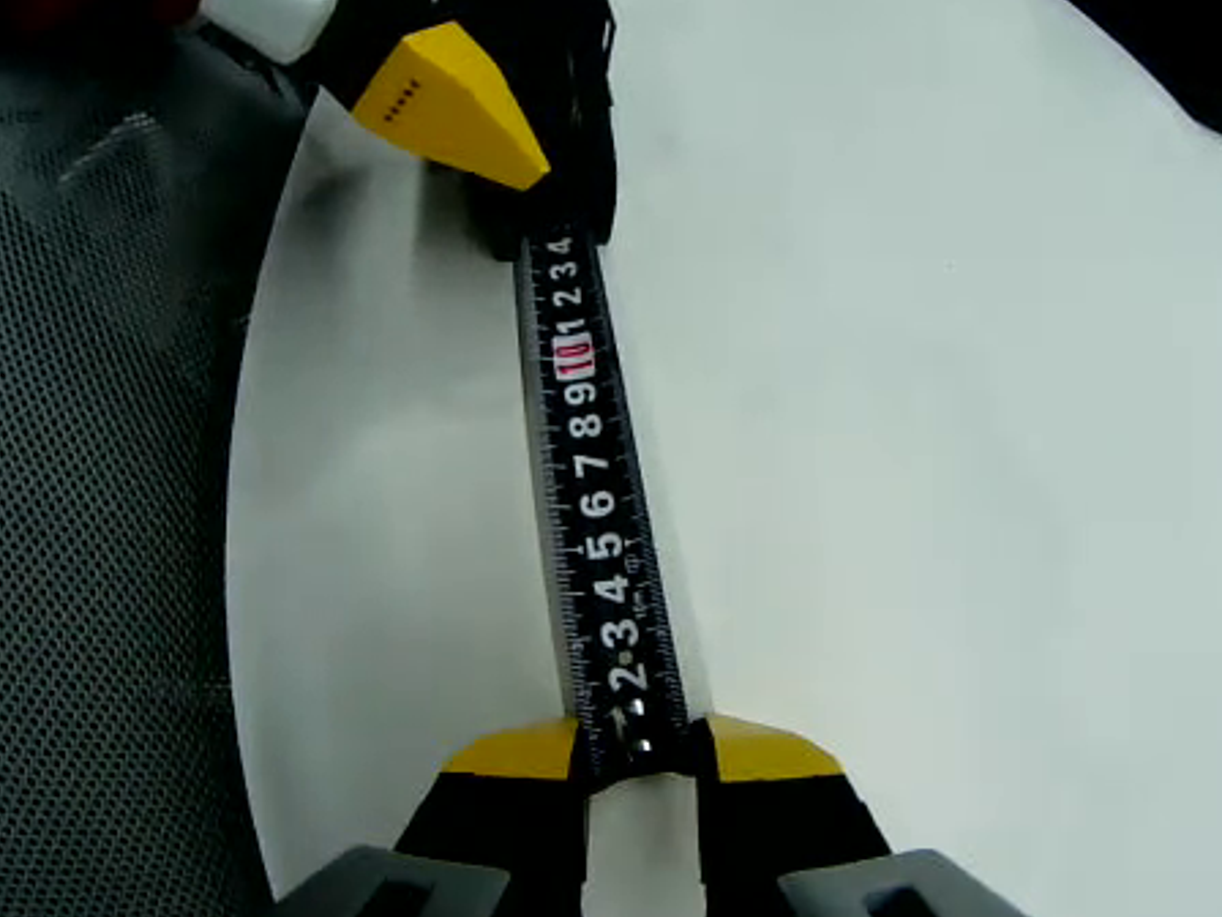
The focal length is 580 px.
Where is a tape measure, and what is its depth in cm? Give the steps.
Pixel: (601, 569)
Edges: (542, 513), (644, 493)
Apparent size = sqrt((644 - 542)^2 + (513 - 493)^2) = 104 px
Physical size ≈ 2.4 cm
Depth = focal length * physical size / apparent size = 580 * 2.4 / 104 = 13.4 cm
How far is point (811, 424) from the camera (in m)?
0.151
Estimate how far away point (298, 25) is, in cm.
8.4
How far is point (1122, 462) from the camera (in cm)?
14.2
